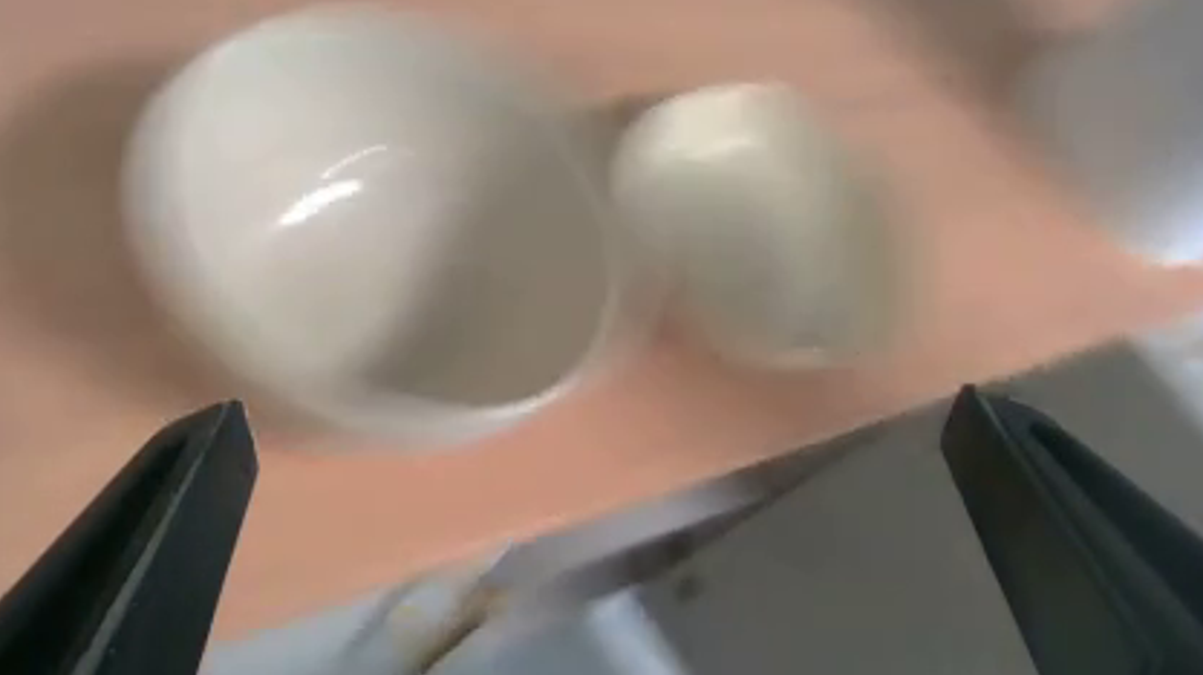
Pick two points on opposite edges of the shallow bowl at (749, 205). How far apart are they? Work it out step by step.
True size ≈ 13.7 cm
Endpoints: (692, 91), (829, 365)
Size in pixels = √((829 - 692)² + (365 - 91)²) = 306 px
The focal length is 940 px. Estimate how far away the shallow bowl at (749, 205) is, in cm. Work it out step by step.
Distance = focal length · true size / size in pixels = 940 · 13.7 / 306 = 42.1 cm
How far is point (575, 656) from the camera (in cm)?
114.0
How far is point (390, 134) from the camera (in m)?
0.318
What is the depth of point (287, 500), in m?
0.273
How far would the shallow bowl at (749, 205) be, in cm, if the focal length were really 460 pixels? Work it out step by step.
Distance = focal length · true size / size in pixels = 460 · 13.7 / 306 = 20.6 cm
